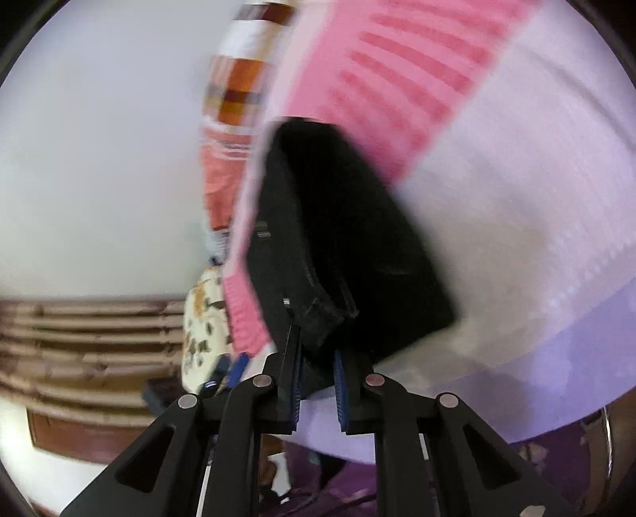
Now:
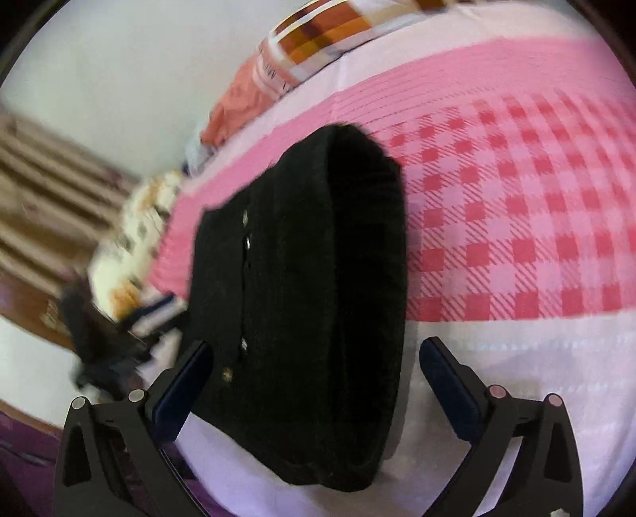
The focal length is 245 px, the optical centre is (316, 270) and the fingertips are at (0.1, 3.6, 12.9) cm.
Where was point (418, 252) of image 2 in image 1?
[377, 154]
